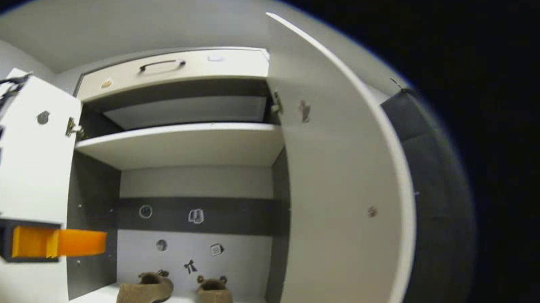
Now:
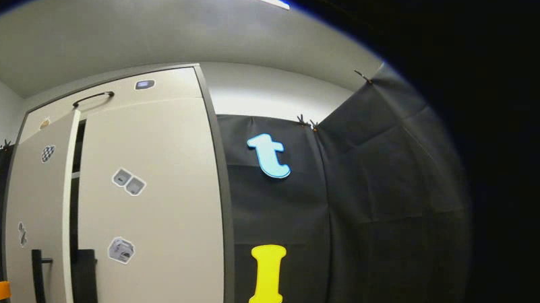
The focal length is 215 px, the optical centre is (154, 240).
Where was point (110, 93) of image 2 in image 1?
[181, 61]
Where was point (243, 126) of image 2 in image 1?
hidden
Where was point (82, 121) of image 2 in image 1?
[153, 83]
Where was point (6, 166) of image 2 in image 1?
hidden
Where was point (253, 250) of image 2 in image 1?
hidden
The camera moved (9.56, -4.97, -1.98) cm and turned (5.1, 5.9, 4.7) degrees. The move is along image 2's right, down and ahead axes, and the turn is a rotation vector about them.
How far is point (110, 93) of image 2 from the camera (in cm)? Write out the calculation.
Same point in image 1: (181, 61)
Lens distortion: too large to triangulate
Depth by eye ≈ 39.6 cm
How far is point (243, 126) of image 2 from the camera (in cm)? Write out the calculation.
Same point in image 1: hidden, so can't triangulate
Depth by eye ≈ 87.2 cm
